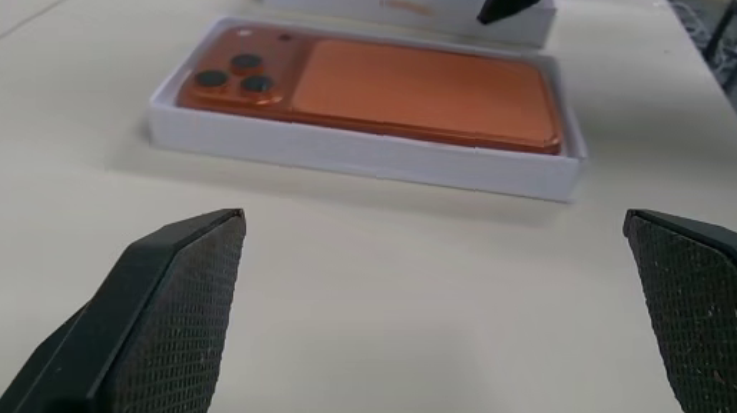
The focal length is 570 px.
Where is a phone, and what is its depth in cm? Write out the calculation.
Position in the image: (261, 72)
Endpoints: (198, 62), (557, 111)
Span in the image = √((557 − 198)² + (111 − 62)²) = 362 px
True span ≈ 15.6 cm
Distance = focal length × true span / span in the image = 570 × 15.6 / 362 = 24.6 cm
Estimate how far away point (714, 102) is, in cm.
31.3
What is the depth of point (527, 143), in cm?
22.0
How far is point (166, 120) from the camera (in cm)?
22.4
